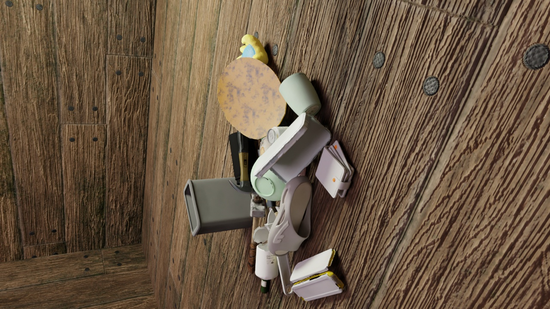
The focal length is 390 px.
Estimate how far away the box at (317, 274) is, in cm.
106.3
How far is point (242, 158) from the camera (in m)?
1.345
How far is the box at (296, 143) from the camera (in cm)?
103.3
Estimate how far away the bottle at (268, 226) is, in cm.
123.7
